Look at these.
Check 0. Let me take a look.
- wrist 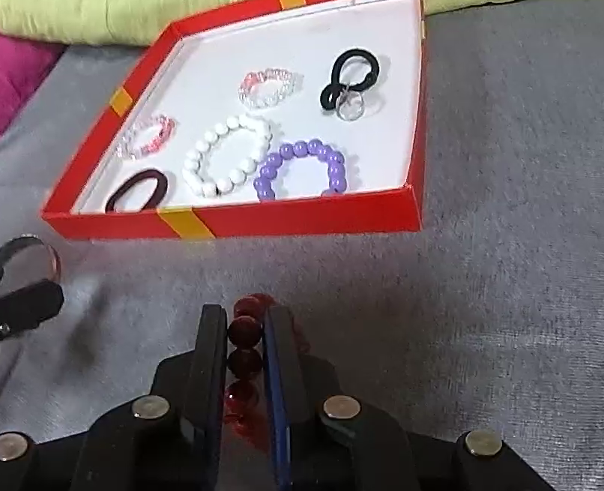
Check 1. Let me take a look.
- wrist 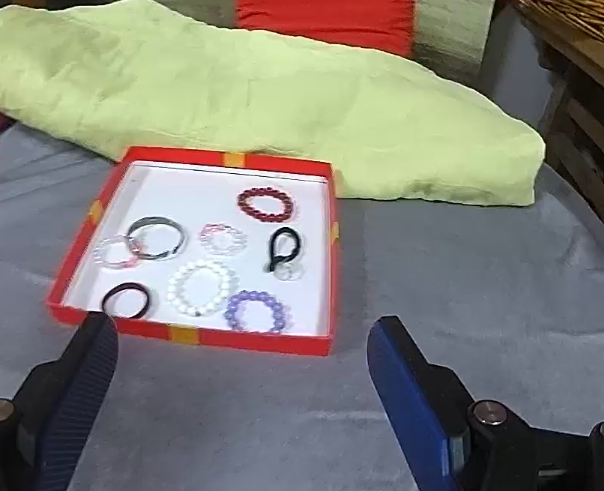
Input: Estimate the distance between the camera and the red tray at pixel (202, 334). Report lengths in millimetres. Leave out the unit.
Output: 391
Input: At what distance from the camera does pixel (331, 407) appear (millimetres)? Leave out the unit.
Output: 371
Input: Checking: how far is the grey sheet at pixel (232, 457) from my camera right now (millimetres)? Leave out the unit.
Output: 328
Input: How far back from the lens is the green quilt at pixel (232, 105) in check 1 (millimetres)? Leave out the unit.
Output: 577
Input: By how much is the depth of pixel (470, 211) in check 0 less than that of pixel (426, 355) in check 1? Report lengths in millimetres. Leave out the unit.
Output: 207
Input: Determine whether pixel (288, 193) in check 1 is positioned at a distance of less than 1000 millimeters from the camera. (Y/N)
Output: Y.
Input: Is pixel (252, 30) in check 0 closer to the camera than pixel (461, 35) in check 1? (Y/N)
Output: Y.
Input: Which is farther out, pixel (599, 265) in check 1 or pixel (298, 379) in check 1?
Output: pixel (599, 265) in check 1
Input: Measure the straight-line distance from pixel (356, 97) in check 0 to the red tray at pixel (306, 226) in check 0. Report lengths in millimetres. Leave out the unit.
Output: 109
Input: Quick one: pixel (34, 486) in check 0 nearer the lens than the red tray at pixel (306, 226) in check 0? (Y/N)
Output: Y.
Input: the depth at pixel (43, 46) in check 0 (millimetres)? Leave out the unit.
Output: 535
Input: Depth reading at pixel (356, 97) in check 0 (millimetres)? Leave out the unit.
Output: 291
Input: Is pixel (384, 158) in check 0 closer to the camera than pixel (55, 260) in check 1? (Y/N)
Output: Y.
